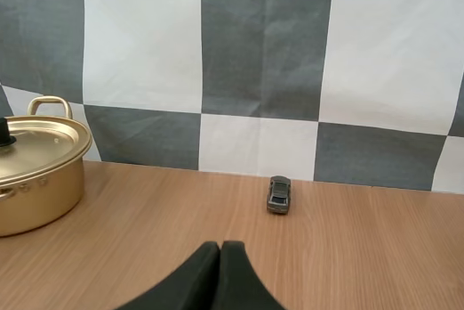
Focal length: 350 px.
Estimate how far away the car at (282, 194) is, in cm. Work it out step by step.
Real size: about 2.5 cm
Edge pixels: (268, 194), (290, 194)
Size in pixels = 290 - 268 = 22 px
Distance = focal length * real size / size in pixels = 350 * 2.5 / 22 = 39.8 cm
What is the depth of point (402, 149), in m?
0.441
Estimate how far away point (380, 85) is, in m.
0.417
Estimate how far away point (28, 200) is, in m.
0.328
